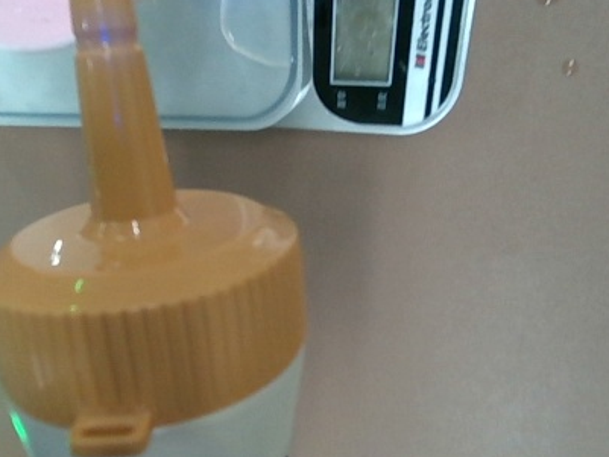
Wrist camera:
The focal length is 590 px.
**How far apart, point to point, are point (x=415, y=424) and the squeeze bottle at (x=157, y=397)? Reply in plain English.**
The direct distance between point (x=415, y=424) and the squeeze bottle at (x=157, y=397) works out to 257 mm.

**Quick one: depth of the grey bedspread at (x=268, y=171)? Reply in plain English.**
This image doesn't seem to have a grey bedspread in it.

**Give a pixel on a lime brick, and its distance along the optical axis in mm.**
The camera can't see the lime brick from here.

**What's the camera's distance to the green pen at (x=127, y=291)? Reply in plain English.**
I'd need a view that shows the green pen, and this one doesn't.

